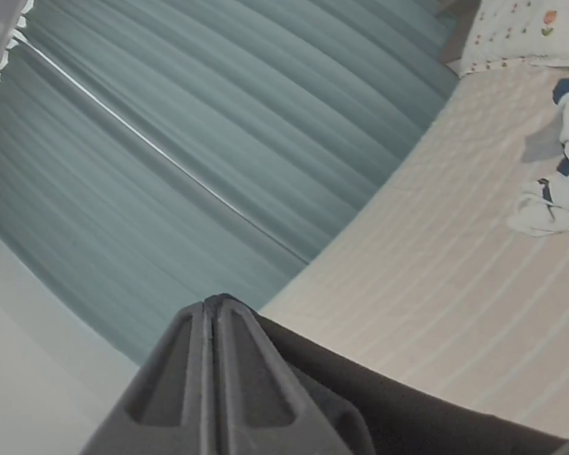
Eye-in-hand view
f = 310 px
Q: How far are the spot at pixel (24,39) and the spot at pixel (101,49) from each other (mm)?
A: 735
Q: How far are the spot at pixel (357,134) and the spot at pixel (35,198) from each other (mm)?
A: 2315
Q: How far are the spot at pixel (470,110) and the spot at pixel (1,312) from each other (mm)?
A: 3085
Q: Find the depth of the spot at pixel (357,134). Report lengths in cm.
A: 166.4
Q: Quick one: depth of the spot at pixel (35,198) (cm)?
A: 189.0
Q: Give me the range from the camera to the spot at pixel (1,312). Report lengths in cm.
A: 178.2
